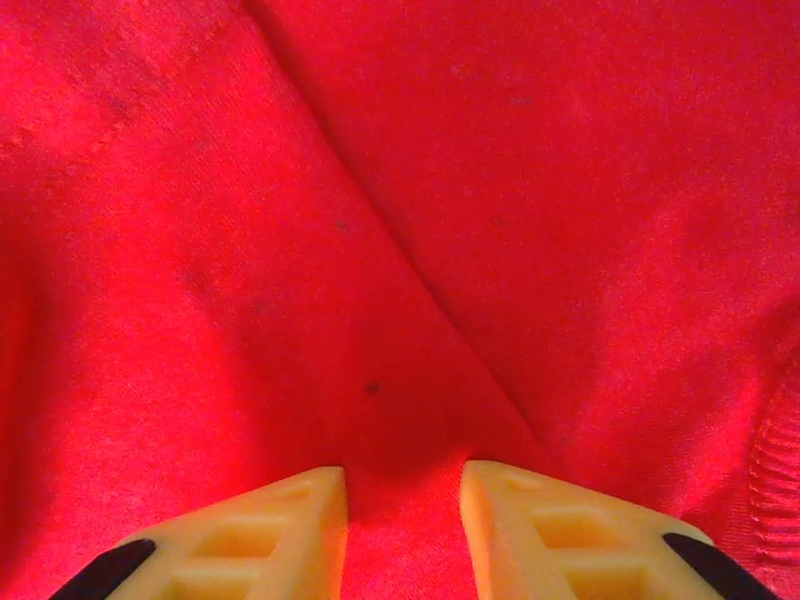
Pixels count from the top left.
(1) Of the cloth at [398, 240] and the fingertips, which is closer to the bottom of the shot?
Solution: the fingertips
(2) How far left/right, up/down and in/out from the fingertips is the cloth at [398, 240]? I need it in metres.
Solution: 0.002 metres left, 0.045 metres up, 0.011 metres forward
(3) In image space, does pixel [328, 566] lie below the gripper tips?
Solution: yes
